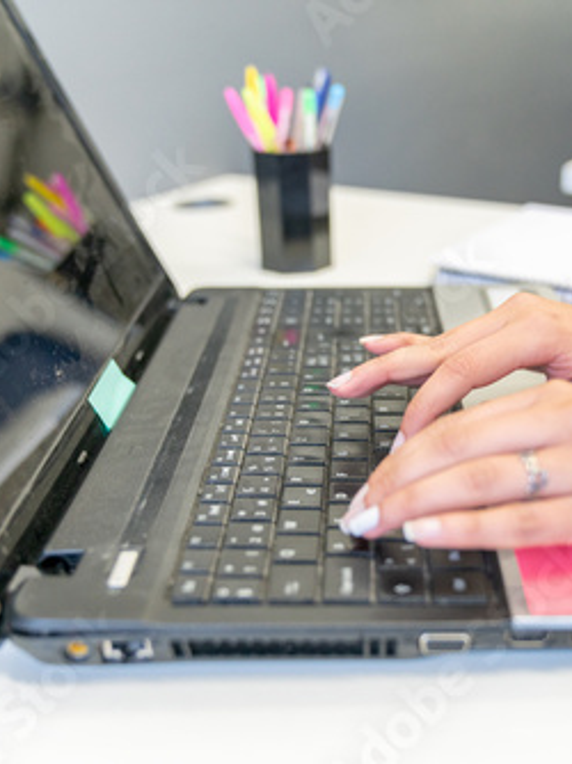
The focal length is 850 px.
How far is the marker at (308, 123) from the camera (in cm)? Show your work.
Edges: (309, 87), (307, 151)
Actual span across the line of sight ~ 5.9 cm
Apparent span = sqrt((309 - 307)**2 + (151 - 87)**2) = 64 px
Depth = focal length * actual span / apparent span = 850 * 5.9 / 64 = 78.4 cm
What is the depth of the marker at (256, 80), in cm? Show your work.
Edges: (252, 65), (259, 100)
Actual span across the line of sight ~ 3.3 cm
Apparent span = sqrt((259 - 252)**2 + (100 - 65)**2) = 36 px
Depth = focal length * actual span / apparent span = 850 * 3.3 / 36 = 77.9 cm
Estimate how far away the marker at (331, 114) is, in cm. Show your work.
Edges: (340, 83), (321, 144)
Actual span across the line of sight ~ 6.0 cm
Apparent span = sqrt((340 - 321)**2 + (144 - 83)**2) = 64 px
Depth = focal length * actual span / apparent span = 850 * 6.0 / 64 = 79.7 cm
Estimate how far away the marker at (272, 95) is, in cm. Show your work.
Edges: (269, 73), (274, 123)
Actual span across the line of sight ~ 4.6 cm
Apparent span = sqrt((274 - 269)**2 + (123 - 73)**2) = 50 px
Depth = focal length * actual span / apparent span = 850 * 4.6 / 50 = 78.2 cm
